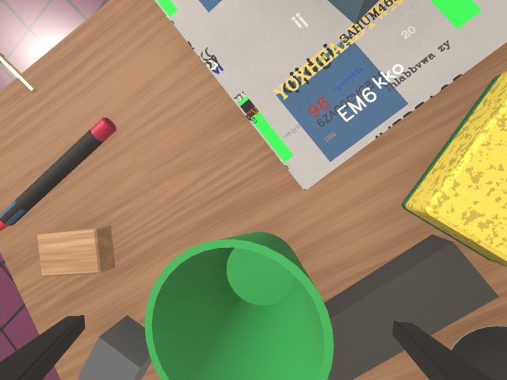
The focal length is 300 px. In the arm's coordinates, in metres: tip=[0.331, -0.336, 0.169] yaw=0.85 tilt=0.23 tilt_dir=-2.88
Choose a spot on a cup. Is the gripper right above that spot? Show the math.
Cup: at (238, 314)
Going straight down, the gripper lands at: (263, 261)
Gap right in the image ~ -0.013 m
Gap up in the image ~ -0.027 m
Image right, in the arm's axes = (cos(yaw), sin(yaw)) = (cos(0.85), sin(0.85)) = (0.660, 0.751)
Image up, in the arm's axes = (-sin(yaw), cos(yaw)) = (-0.751, 0.660)
Move = gap right * image right + gap up * image up = -0.013 * (0.660, 0.751) + (-0.027) * (-0.751, 0.660) = (0.012, -0.028) m
New position = tip + move = (0.331, -0.336) + (0.012, -0.028) = (0.343, -0.364) m
Distance to move = sqrt(0.012**2 + (-0.028)**2) = 0.030 m
Lined up (within 0.02 m)? 0.030 >= 0.02, so no
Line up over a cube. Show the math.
Cube: at (119, 354)
Going straight down, the gripper lands at: (263, 261)
Gap right in the image ~ -0.084 m
Gap up in the image ~ -0.054 m
Image right, in the arm's axes = (cos(yaw), sin(yaw)) = (cos(0.85), sin(0.85)) = (0.660, 0.751)
Image up, in the arm's axes = (-sin(yaw), cos(yaw)) = (-0.751, 0.660)
Move = gap right * image right + gap up * image up = -0.084 * (0.660, 0.751) + (-0.054) * (-0.751, 0.660) = (-0.015, -0.099) m
New position = tip + move = (0.331, -0.336) + (-0.015, -0.099) = (0.316, -0.435) m
Distance to move = sqrt((-0.015)**2 + (-0.099)**2) = 0.100 m
Lined up to begin with (within 0.02 m)? 0.100 >= 0.02, so no
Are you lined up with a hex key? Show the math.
Hex key: at (12, 69)
Going straight down, the gripper lands at: (263, 261)
Gap right in the image ~ -0.192 m
Gap up in the image ~ 0.136 m
Image right, in the arm's axes = (cos(yaw), sin(yaw)) = (cos(0.85), sin(0.85)) = (0.660, 0.751)
Image up, in the arm's axes = (-sin(yaw), cos(yaw)) = (-0.751, 0.660)
Move = gap right * image right + gap up * image up = -0.192 * (0.660, 0.751) + 0.136 * (-0.751, 0.660) = (-0.229, -0.054) m
New position = tip + move = (0.331, -0.336) + (-0.229, -0.054) = (0.102, -0.390) m
Distance to move = sqrt((-0.229)**2 + (-0.054)**2) = 0.235 m
Lined up (within 0.02 m)? 0.235 >= 0.02, so no
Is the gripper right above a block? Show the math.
Block: at (402, 294)
Going straight down, the gripper lands at: (263, 261)
Gap right in the image ~ 0.073 m
Gap up in the image ~ -0.008 m
Image right, in the arm's axes = (cos(yaw), sin(yaw)) = (cos(0.85), sin(0.85)) = (0.660, 0.751)
Image up, in the arm's axes = (-sin(yaw), cos(yaw)) = (-0.751, 0.660)
Move = gap right * image right + gap up * image up = 0.073 * (0.660, 0.751) + (-0.008) * (-0.751, 0.660) = (0.054, 0.050) m
New position = tip + move = (0.331, -0.336) + (0.054, 0.050) = (0.385, -0.286) m
Distance to move = sqrt(0.054**2 + 0.050**2) = 0.074 m
Lined up (within 0.02 m)? 0.074 >= 0.02, so no
